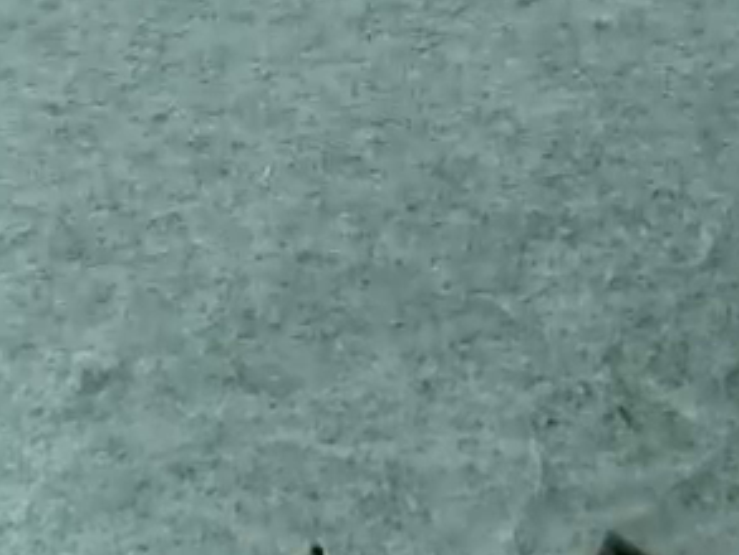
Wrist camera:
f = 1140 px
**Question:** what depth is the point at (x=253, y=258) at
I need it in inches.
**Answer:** About 10.4in.

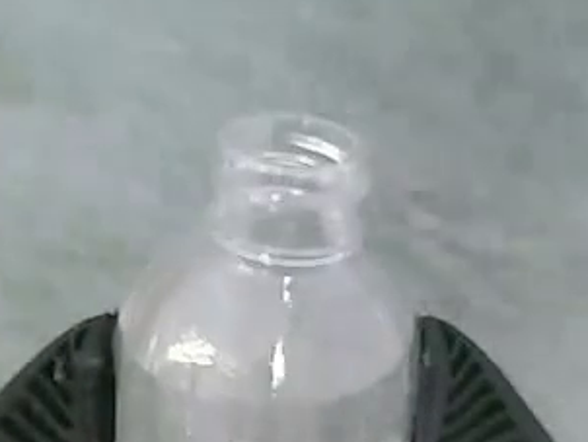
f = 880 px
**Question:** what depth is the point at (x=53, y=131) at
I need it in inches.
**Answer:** About 8.9in.

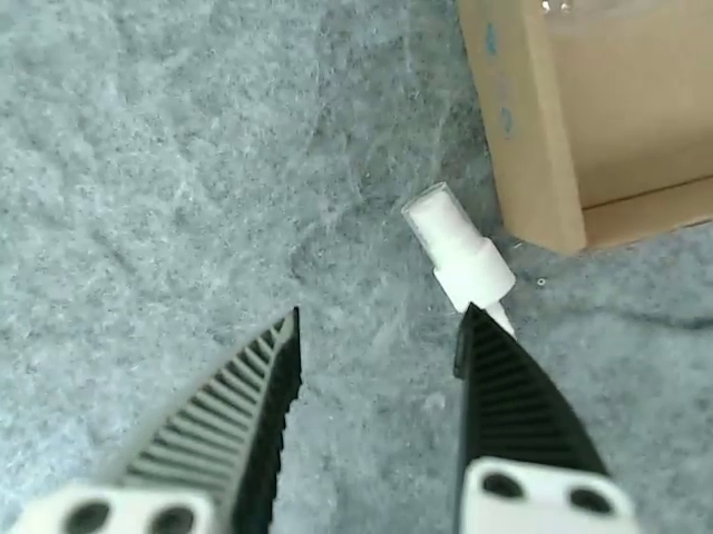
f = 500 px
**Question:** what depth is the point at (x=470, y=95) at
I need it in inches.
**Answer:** About 6.3in.

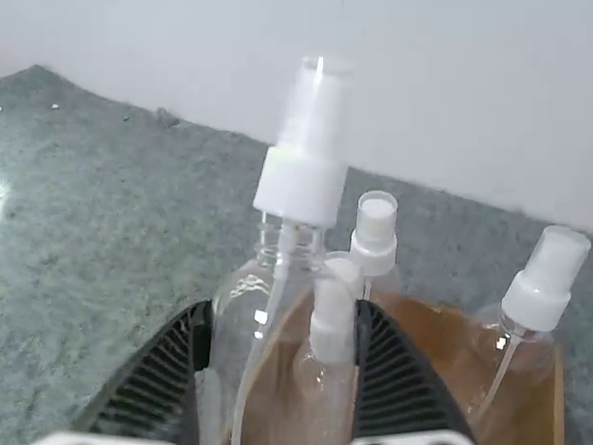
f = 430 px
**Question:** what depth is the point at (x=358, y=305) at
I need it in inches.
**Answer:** About 5.3in.

